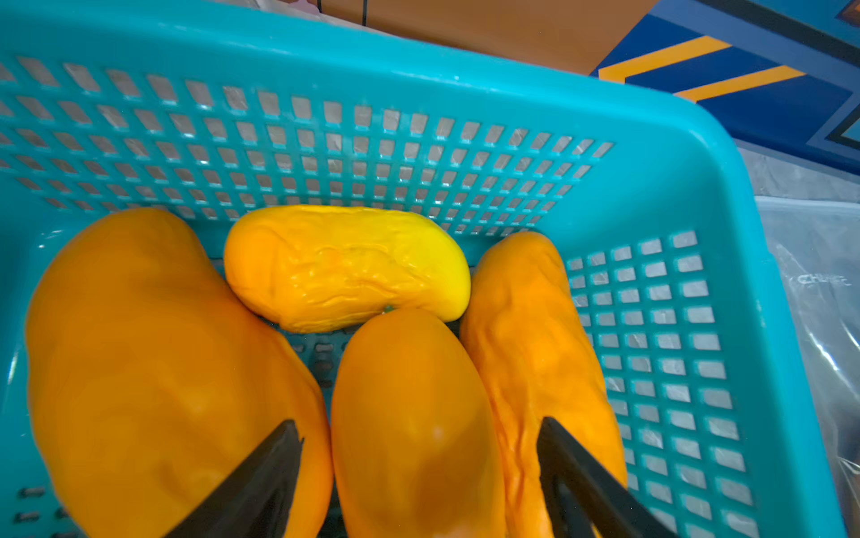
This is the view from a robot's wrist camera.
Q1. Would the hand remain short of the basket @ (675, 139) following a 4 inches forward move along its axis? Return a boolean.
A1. False

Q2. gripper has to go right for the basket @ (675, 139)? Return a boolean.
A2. True

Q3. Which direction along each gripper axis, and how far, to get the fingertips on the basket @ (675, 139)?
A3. 4.2 inches right, 2.9 inches up, 2.9 inches forward

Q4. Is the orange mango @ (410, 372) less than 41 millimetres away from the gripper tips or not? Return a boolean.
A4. True

